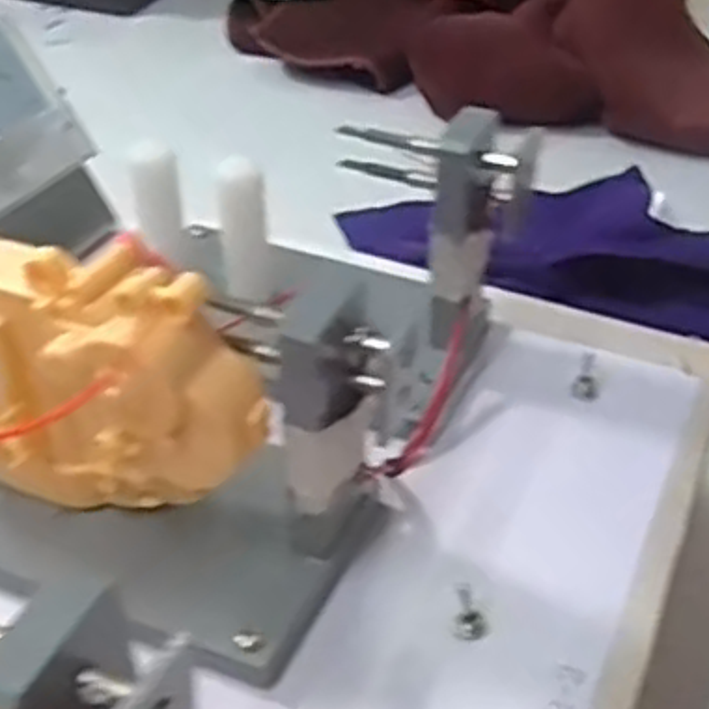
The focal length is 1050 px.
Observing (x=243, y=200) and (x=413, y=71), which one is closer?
(x=243, y=200)

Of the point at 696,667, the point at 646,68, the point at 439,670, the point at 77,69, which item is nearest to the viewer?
the point at 439,670

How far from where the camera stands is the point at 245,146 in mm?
658

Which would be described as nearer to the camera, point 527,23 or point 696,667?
point 696,667

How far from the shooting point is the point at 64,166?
1.257ft

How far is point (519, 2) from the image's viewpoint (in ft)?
2.320

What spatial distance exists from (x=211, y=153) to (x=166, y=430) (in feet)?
1.438

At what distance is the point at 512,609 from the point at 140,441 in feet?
0.343

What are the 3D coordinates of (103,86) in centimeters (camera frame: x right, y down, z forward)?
(-16.1, -17.2, 69.7)

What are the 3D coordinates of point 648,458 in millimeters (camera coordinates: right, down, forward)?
(90, 32, 314)

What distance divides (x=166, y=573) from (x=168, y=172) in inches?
5.50

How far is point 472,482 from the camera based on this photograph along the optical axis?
0.307 metres

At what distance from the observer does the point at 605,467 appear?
1.022 feet

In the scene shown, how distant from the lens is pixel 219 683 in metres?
0.251

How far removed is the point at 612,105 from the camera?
61.0 centimetres

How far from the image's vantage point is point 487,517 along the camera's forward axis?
0.967ft

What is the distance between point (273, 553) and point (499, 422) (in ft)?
0.309

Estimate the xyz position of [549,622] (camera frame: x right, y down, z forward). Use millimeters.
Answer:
(51, 69, 266)

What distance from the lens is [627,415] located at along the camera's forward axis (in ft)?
1.086

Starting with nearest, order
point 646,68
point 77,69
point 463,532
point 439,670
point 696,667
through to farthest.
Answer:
point 439,670, point 463,532, point 696,667, point 646,68, point 77,69

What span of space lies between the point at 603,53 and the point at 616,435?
0.360 metres

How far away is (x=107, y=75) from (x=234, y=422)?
0.519 m

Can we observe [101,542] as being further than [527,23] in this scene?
No
